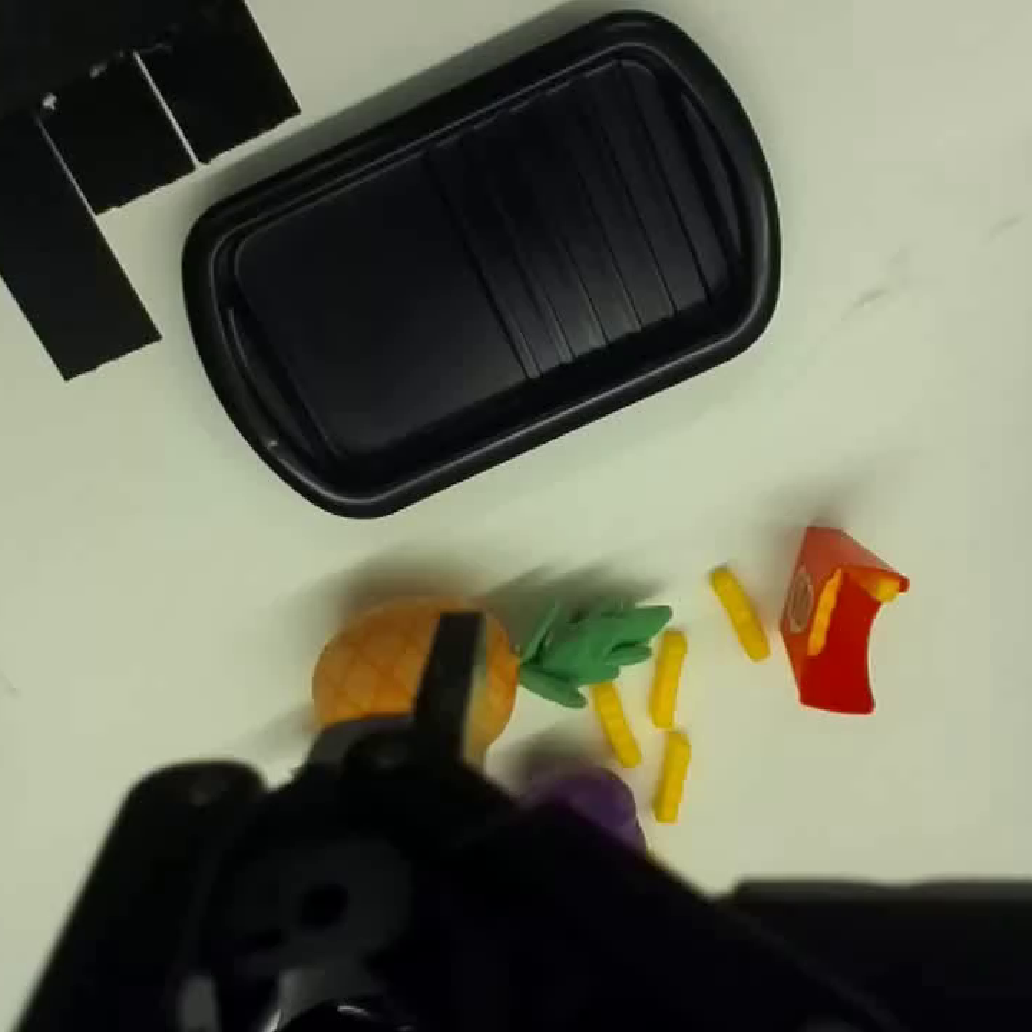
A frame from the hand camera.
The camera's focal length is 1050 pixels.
**The black tray — how long is it, in millimetres? Answer in a sentence.**
From one end to the other, the black tray is roughly 262 millimetres.

**how wide would u say the black tray is
(Unit: millimetres) Answer in a sentence.**
The physical width of the black tray comes out to 153 millimetres.

**How far from the camera would you say the black tray is, in millimetres? Answer in a sentence.**
Relative to the camera, the black tray sits at a depth of 475 millimetres.

